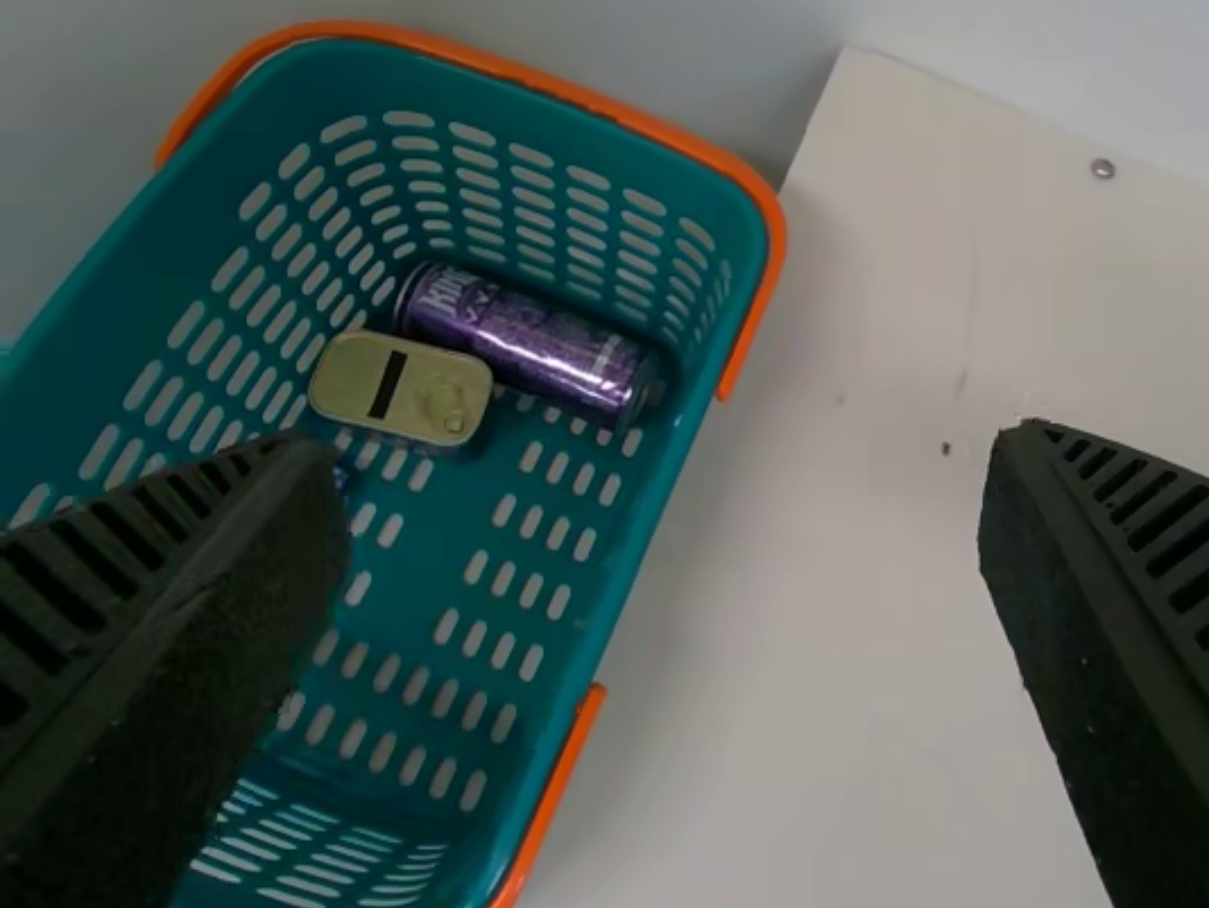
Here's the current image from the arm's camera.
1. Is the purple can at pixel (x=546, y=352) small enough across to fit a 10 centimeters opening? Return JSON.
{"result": true}
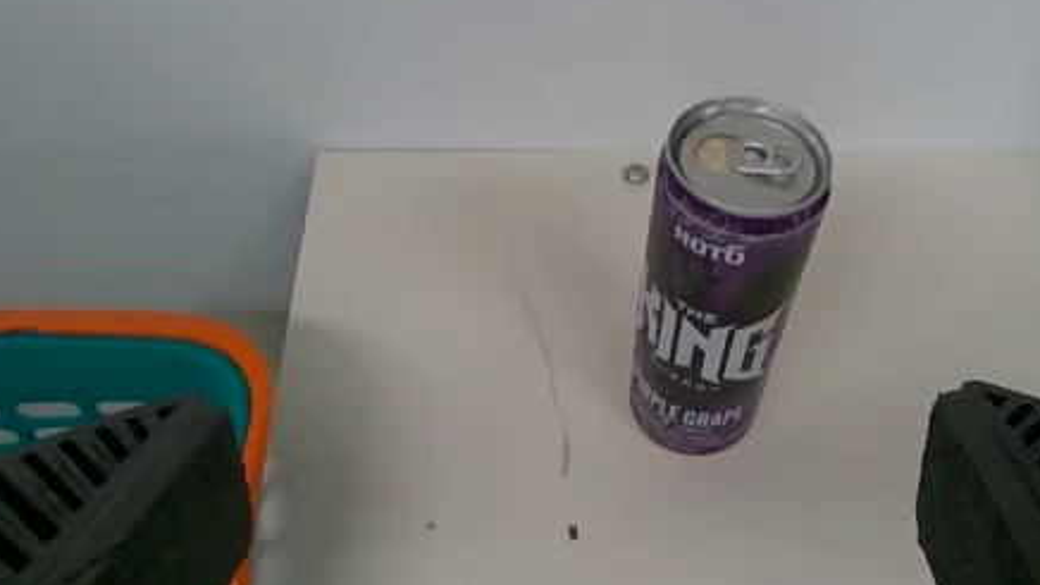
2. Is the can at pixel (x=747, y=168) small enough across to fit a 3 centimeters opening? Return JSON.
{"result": false}
